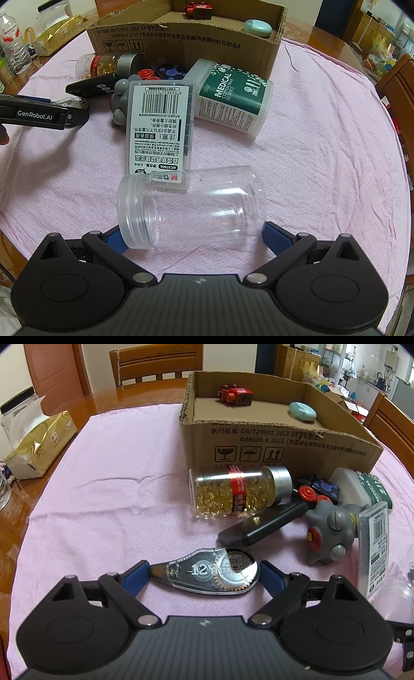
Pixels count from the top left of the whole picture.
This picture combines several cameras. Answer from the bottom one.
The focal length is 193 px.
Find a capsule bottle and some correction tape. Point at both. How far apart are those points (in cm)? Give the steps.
Capsule bottle: pixel (241, 491), depth ≈ 15.3 cm
Correction tape: pixel (207, 570), depth ≈ 13.8 cm
Offset in the image plane ≈ 6.6 cm
Depth offset = 15.3 − 13.8 = 1.5 cm
Distance = √(offset in the image plane² + depth offset²) = √(6.6² + 1.5²) = 6.8 cm
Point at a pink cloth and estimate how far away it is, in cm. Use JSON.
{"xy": [104, 488], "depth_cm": 20.4}
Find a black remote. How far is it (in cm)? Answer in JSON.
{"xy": [261, 525], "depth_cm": 12.5}
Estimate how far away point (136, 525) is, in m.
0.176
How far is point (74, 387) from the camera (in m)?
1.232
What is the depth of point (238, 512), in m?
0.167
